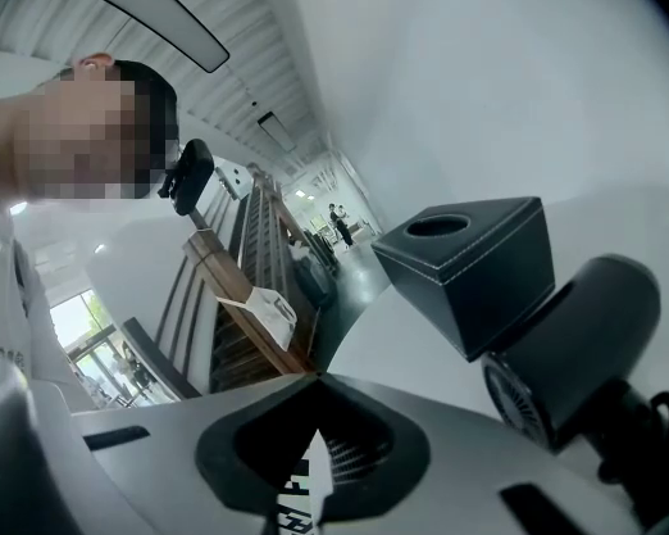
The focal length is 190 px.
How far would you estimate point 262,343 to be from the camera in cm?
105.6

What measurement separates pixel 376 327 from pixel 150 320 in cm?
235.5

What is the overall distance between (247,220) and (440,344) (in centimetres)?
185.4

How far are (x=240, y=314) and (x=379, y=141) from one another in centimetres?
147.3

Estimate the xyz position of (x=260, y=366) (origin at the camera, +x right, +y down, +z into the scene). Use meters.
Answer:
(-0.690, 0.933, 1.617)

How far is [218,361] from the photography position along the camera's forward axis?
1.902m

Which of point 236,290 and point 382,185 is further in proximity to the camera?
point 382,185

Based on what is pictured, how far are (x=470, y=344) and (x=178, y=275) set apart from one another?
2.955m

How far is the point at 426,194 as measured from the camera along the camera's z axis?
44.06 inches

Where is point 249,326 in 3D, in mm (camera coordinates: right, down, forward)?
(-493, 341, 1028)

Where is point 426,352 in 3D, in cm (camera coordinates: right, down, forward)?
(9.9, 8.9, 18.7)

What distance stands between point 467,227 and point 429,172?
968mm

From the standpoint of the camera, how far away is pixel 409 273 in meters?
0.185

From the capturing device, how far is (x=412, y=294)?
230mm

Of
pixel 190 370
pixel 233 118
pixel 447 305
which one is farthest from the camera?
pixel 233 118

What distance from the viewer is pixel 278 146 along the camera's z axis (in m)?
3.148

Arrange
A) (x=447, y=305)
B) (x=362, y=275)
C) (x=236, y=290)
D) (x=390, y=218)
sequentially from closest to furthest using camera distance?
(x=447, y=305) < (x=236, y=290) < (x=390, y=218) < (x=362, y=275)

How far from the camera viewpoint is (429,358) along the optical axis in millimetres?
178

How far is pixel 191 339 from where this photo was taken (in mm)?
1809

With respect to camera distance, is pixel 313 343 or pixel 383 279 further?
pixel 383 279

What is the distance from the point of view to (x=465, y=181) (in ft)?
2.231

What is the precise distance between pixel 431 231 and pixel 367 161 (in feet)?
6.403

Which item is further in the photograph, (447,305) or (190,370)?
(190,370)
